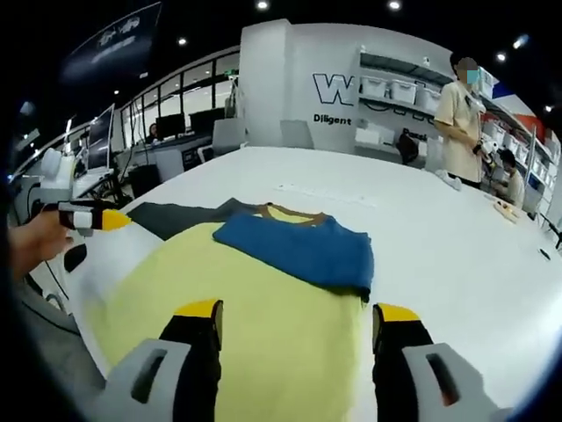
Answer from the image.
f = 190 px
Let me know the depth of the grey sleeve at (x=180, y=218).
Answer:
The distance from the camera to the grey sleeve at (x=180, y=218) comes out to 36.9cm.
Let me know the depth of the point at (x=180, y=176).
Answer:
The distance from the camera to the point at (x=180, y=176) comes out to 64.8cm.
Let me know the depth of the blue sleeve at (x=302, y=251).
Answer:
The distance from the camera to the blue sleeve at (x=302, y=251) comes out to 28.3cm.
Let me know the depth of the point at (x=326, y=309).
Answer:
The distance from the camera to the point at (x=326, y=309) comes out to 20.1cm.
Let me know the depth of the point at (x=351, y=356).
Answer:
The distance from the camera to the point at (x=351, y=356) comes out to 14.8cm.
